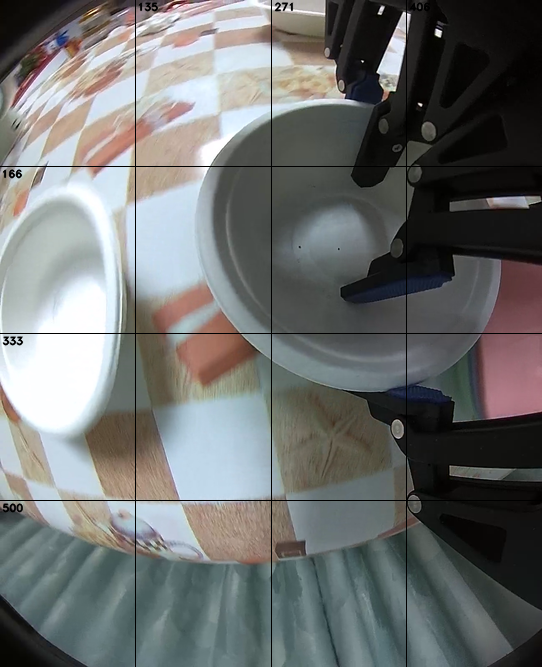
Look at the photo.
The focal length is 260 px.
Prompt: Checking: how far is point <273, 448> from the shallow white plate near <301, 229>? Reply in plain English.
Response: The 3D distance between point <273, 448> and the shallow white plate near <301, 229> comes to 11.4 centimeters.

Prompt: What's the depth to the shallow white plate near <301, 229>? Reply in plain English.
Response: Measured from the camera, the shallow white plate near <301, 229> is 12.0 centimeters away.

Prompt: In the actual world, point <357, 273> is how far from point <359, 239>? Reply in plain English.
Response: Straight-line distance, point <357, 273> to point <359, 239>: 1.8 centimeters.

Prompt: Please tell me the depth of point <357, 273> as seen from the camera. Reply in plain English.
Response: The camera is separated from point <357, 273> by 12.2 centimeters.

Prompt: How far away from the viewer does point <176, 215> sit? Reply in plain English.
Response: From where the picture was taken, point <176, 215> is about 12.1 centimeters away.

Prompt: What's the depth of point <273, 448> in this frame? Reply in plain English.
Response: From where the picture was taken, point <273, 448> is about 12.7 centimeters away.

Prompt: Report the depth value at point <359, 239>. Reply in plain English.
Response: Point <359, 239> appears at a camera distance of 12.2 centimeters.

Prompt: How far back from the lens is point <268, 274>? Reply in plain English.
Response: Point <268, 274> appears at a camera distance of 11.3 centimeters.

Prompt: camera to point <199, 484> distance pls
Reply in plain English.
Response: The distance between the lens and point <199, 484> is 12.5 centimeters.

